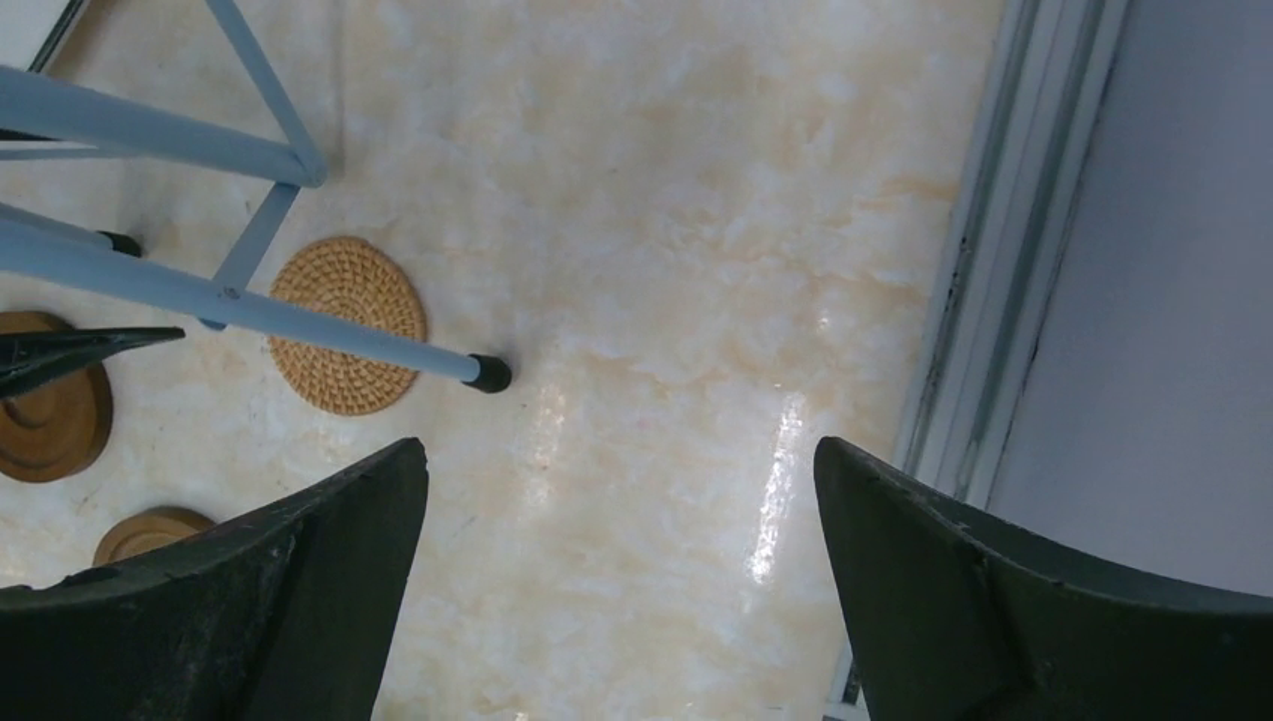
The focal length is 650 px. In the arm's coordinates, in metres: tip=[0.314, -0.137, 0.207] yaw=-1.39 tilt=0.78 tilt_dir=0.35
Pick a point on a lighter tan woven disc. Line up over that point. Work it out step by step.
Lighter tan woven disc: at (338, 278)
Where the gripper would land: (686, 367)
Error right in the picture ≈ -0.196 m
Error up in the picture ≈ 0.045 m
Picture right, in the arm's axes = (cos(yaw), sin(yaw)) = (cos(-1.39), sin(-1.39)) = (0.180, -0.984)
Picture up, in the arm's axes = (-sin(yaw), cos(yaw)) = (0.984, 0.180)
Move = error right * picture right + error up * picture up = -0.196 * (0.180, -0.984) + 0.045 * (0.984, 0.180) = (0.009, 0.201) m
Goal = tip + move = (0.314, -0.137) + (0.009, 0.201) = (0.323, 0.064) m
Length of the move = sqrt(0.009^2 + 0.201^2) = 0.201 m
Lined up already (within 0.02 m)? 0.201 >= 0.02, so no
